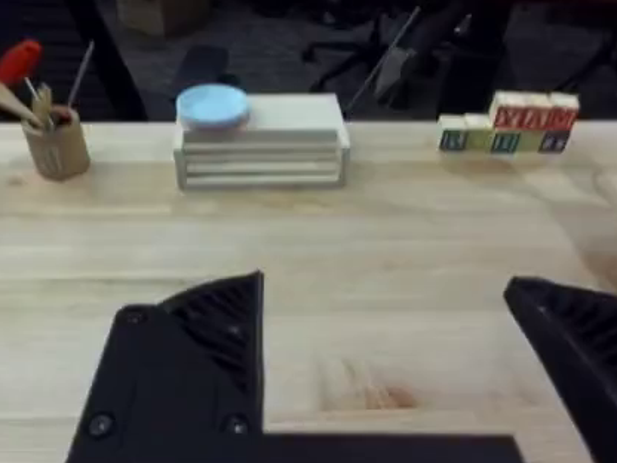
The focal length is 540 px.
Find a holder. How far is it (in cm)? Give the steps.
Position in the image: (57, 146)
Edges: (30, 152), (82, 135)
Apparent span = √((82 - 30)² + (152 - 135)²) = 55 px
Physical span ≈ 5.7 cm
Depth = focal length · physical span / apparent span = 540 · 5.7 / 55 = 56.0 cm
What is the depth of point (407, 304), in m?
0.48
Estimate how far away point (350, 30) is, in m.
3.14
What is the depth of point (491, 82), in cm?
169.8
